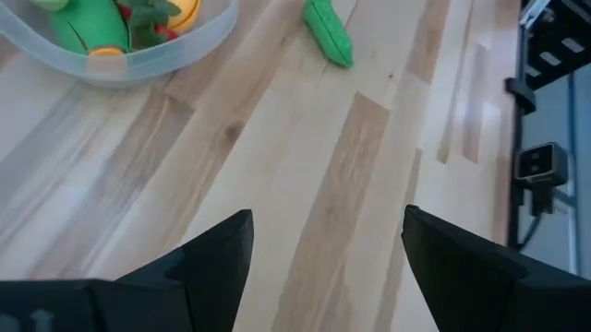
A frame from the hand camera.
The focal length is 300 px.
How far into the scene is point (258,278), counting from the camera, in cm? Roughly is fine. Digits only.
24
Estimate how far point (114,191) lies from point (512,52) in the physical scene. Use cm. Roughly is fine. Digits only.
59
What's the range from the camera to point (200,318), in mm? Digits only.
65
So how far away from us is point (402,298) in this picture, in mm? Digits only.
276
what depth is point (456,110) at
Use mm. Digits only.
388
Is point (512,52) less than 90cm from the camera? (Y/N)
Y
